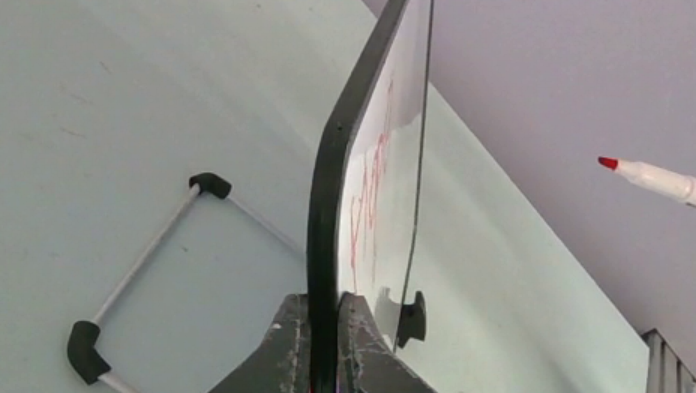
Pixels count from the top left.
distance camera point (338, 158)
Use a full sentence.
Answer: Point (338, 158) sits 126 millimeters from the camera.
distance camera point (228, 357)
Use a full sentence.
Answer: Point (228, 357) sits 311 millimeters from the camera.
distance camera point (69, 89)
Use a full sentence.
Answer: Point (69, 89) sits 354 millimeters from the camera.
